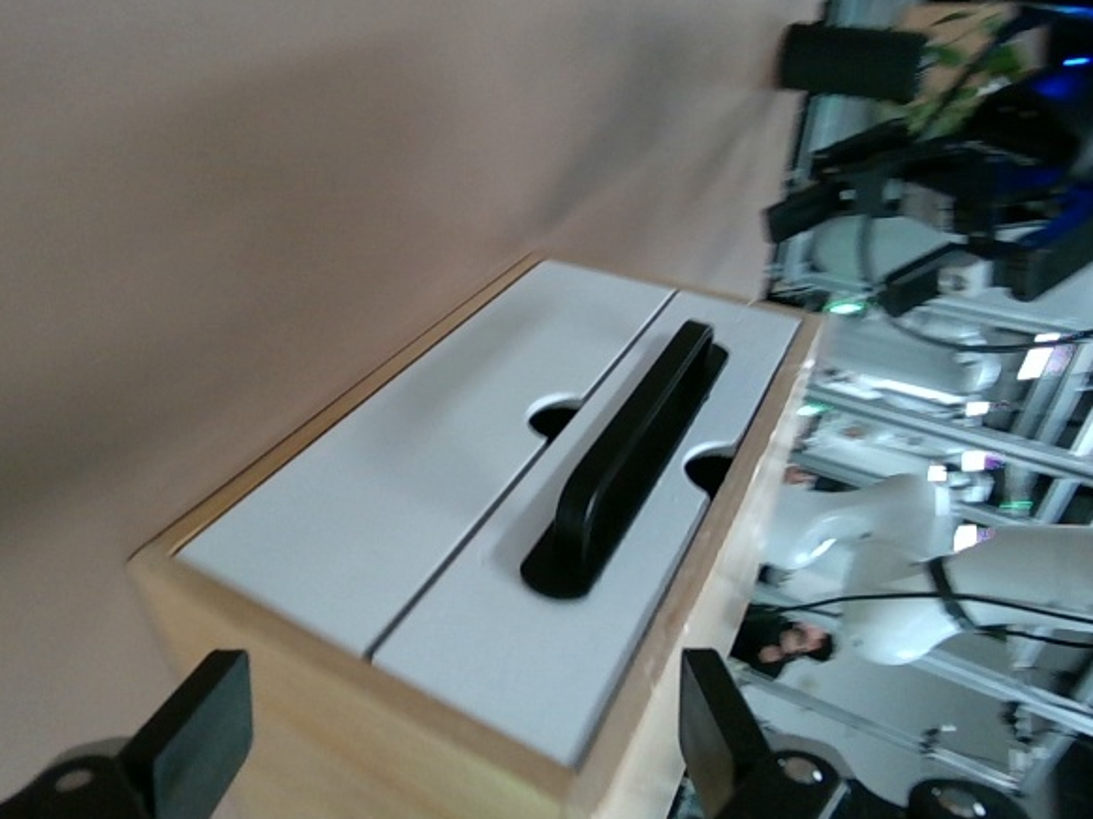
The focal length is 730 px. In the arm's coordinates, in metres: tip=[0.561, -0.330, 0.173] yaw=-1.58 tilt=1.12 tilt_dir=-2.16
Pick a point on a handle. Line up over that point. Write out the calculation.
Handle: pixel (584, 536)
Going straight down, the gripper lands at: (15, 436)
Gap right in the picture ≈ 0.104 m
Gap up in the picture ≈ -0.059 m
Picture right, in the arm's axes = (cos(yaw), sin(yaw)) = (cos(-1.58), sin(-1.58)) = (-0.009, -1.000)
Picture up, in the arm's axes = (-sin(yaw), cos(yaw)) = (1.000, -0.009)
Move = gap right · picture right + gap up · picture up = 0.104 · (-0.009, -1.000) + (-0.059) · (1.000, -0.009) = (-0.060, -0.103) m
New position = tip + move = (0.561, -0.330) + (-0.060, -0.103) = (0.501, -0.433) m
Distance to move = √((-0.060)² + (-0.103)²) = 0.119 m
Lined up already (within 0.02 m)? 0.119 ≥ 0.02, so no
